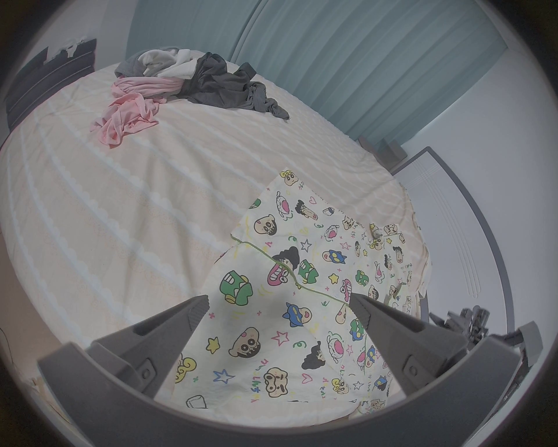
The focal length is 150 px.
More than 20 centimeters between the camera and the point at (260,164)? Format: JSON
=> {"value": true}
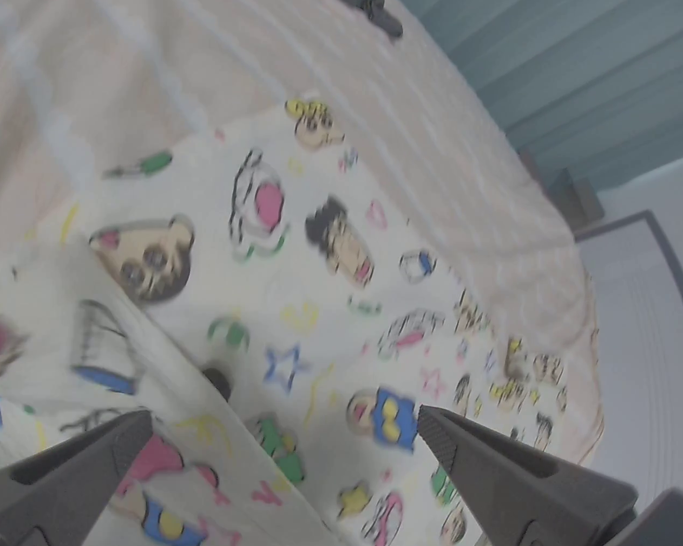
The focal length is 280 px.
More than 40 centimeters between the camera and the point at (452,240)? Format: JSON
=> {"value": false}
